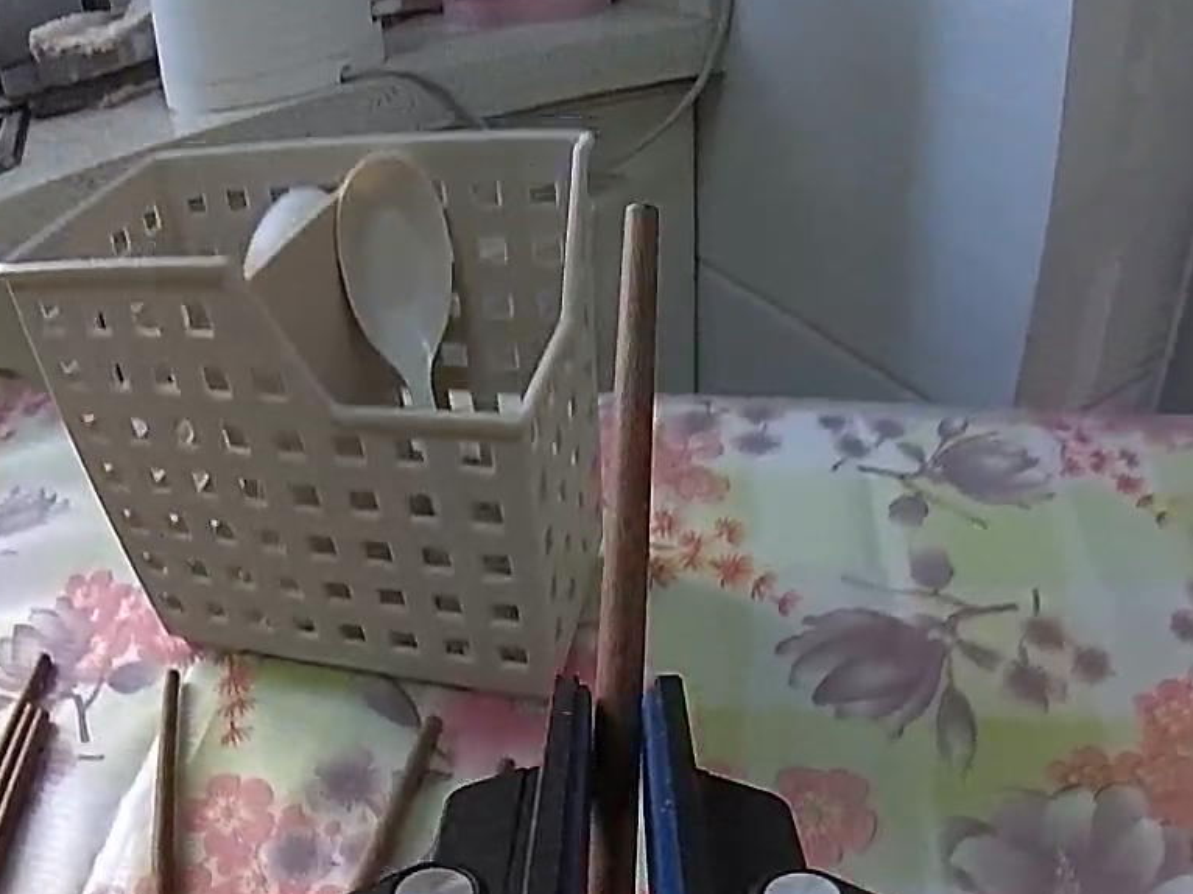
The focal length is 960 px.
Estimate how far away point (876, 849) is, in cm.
23.7
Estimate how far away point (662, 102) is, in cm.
65.5
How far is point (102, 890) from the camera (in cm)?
23.1
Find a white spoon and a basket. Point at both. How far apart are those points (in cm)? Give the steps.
White spoon: at (391, 229), depth ≈ 26.7 cm
Basket: at (279, 517), depth ≈ 25.2 cm
Gap across the image ≈ 8.7 cm
Depth gap = 26.7 - 25.2 = 1.5 cm
Distance = √(gap across the image² + depth gap²) = √(8.7² + 1.5²) = 8.8 cm
